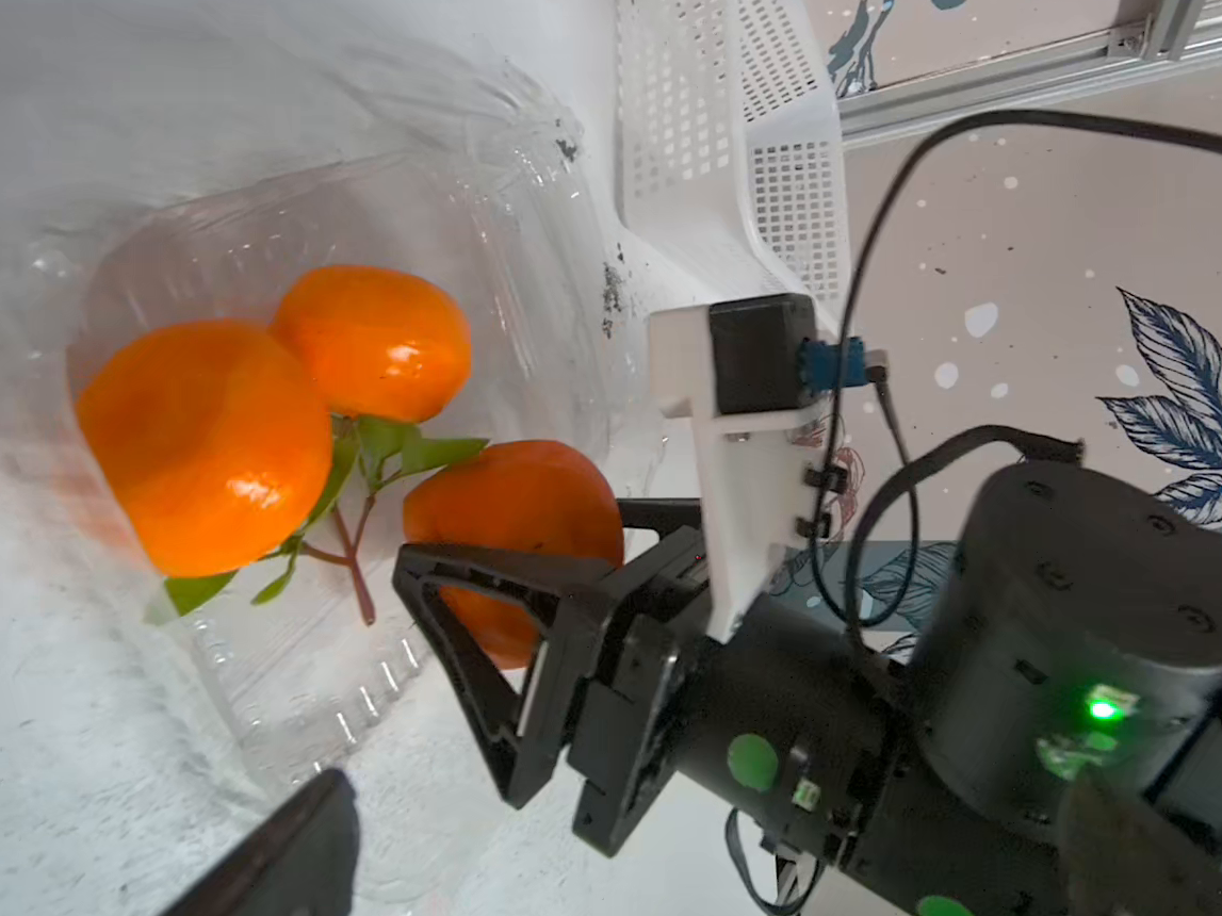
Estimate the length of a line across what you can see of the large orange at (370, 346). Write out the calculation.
Physical size: about 4.4 cm
Endpoints: (361, 414), (382, 269)
Size in pixels = sqrt((382 - 361)^2 + (414 - 269)^2) = 147 px
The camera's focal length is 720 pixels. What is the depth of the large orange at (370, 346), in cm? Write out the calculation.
Distance from the camera = focal length * physical size / size in pixels = 720 * 4.4 / 147 = 21.6 cm
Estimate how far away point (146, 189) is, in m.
0.214
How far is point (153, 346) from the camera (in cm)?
17.5
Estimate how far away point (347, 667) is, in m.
0.264
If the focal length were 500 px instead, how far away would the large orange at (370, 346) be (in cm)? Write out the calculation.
Distance from the camera = focal length * physical size / size in pixels = 500 * 4.4 / 147 = 15.0 cm
